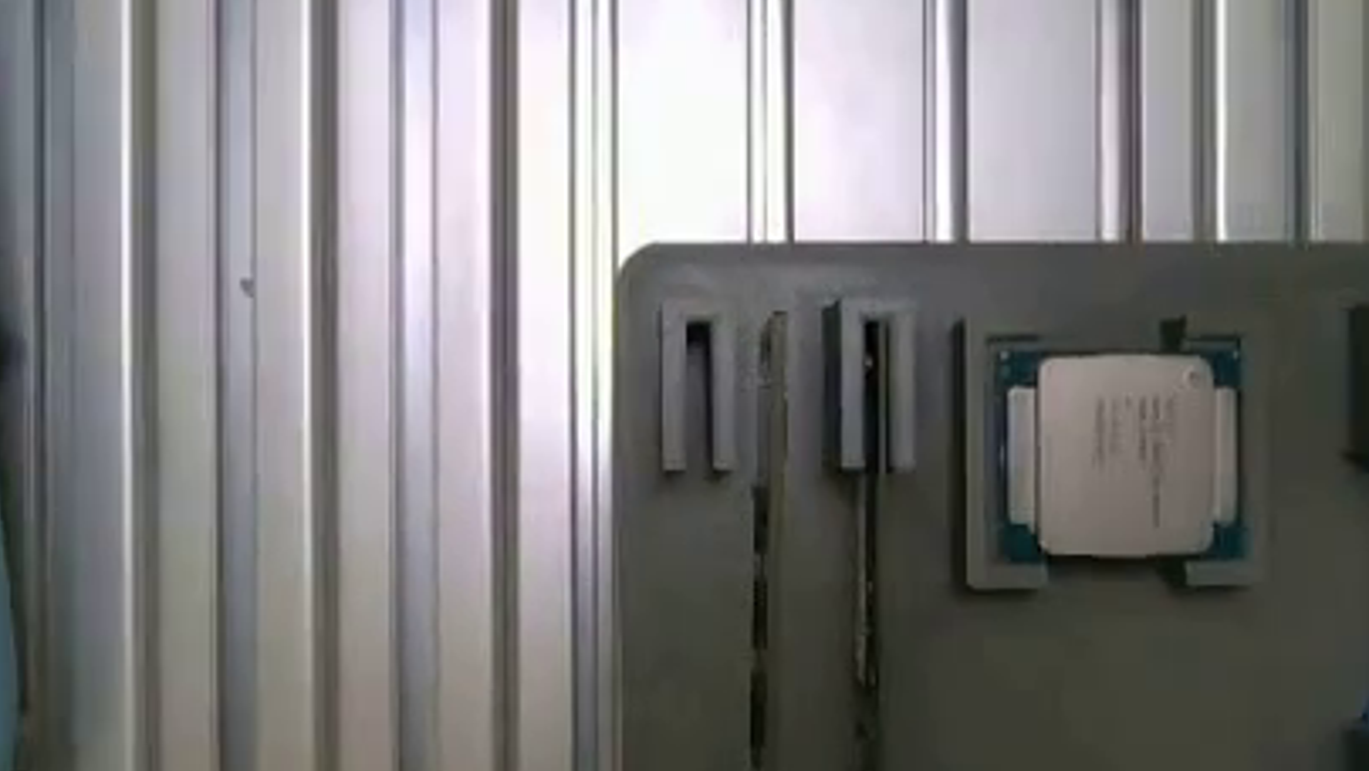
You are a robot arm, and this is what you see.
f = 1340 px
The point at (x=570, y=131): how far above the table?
0 mm
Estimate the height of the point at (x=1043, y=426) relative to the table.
20 mm
